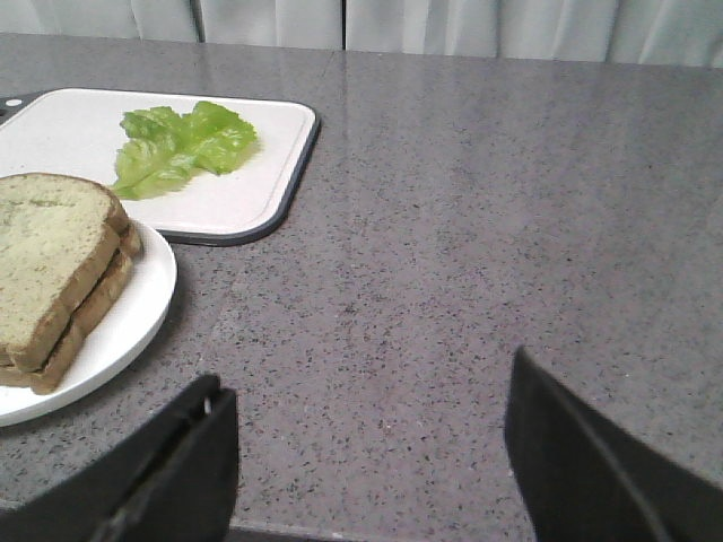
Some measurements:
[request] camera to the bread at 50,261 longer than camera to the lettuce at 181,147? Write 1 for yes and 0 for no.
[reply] 0
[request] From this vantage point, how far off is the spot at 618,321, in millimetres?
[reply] Roughly 363mm.
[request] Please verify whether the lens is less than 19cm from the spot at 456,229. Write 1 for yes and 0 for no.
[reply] 0
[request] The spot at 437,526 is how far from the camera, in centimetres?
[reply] Roughly 26.1cm.
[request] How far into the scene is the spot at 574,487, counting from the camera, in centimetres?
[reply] Roughly 8.3cm.
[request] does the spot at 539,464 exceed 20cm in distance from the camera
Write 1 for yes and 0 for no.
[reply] 0
